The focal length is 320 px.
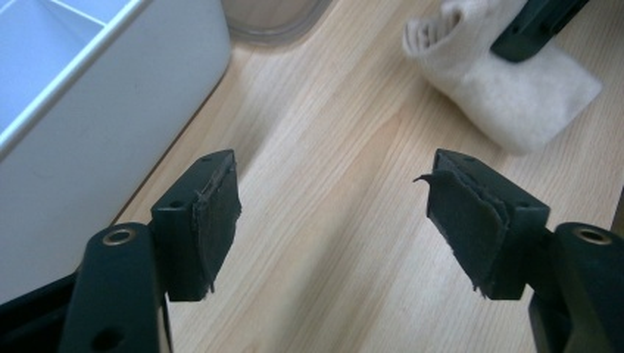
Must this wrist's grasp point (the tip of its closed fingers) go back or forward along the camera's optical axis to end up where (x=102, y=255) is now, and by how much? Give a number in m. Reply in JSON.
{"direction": "back", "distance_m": 0.042}

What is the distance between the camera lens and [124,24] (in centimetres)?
11.1

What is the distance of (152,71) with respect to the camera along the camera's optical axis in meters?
0.14

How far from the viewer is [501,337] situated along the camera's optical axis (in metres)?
0.14

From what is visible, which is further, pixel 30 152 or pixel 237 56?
pixel 237 56

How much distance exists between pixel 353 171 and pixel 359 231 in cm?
3.3

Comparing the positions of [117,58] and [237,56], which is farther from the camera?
[237,56]

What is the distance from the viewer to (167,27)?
130mm

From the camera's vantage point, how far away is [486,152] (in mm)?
176

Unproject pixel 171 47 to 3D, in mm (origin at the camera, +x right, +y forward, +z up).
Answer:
(-61, 138, 56)

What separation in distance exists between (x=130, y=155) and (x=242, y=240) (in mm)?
67

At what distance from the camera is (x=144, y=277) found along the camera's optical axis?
6.1cm

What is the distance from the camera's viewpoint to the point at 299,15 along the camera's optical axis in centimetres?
21.0

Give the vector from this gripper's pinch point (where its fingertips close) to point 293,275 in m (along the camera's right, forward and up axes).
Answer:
(-0.014, 0.048, -0.053)

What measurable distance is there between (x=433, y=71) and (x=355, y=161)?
0.06 m

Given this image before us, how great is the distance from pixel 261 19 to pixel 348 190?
0.13 m

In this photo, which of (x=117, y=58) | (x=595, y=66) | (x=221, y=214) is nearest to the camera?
(x=221, y=214)

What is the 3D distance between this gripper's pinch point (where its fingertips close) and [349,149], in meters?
0.07

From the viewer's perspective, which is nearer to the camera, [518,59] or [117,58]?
[117,58]

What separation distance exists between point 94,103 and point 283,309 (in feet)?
0.38

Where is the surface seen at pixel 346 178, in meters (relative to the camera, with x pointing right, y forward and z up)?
(0.018, 0.172, -0.001)

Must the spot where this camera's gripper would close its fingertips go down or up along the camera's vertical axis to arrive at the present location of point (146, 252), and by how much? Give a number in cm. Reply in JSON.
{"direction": "down", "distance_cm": 2.1}

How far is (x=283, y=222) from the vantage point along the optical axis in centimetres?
16.5

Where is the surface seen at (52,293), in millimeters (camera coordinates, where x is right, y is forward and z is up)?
(-51, 63, -23)

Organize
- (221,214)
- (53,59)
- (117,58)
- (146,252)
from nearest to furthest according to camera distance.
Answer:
1. (146,252)
2. (221,214)
3. (117,58)
4. (53,59)

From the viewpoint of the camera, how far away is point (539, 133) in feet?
0.50

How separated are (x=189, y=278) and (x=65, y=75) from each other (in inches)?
3.12
